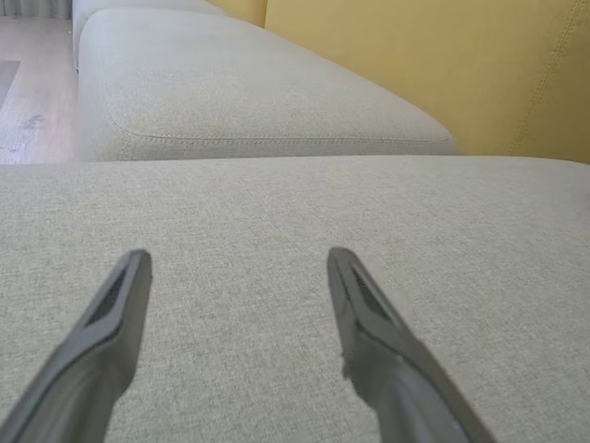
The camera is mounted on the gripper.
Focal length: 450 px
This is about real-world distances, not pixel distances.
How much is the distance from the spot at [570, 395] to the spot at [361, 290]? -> 17.0 cm
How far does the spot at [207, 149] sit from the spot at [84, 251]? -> 34.0 cm
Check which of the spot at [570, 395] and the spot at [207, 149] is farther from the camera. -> the spot at [207, 149]
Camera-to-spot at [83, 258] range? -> 21.8 cm
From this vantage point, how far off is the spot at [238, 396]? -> 16.9 cm
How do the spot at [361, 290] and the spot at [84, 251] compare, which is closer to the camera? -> the spot at [361, 290]
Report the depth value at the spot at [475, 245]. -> 30.6 cm
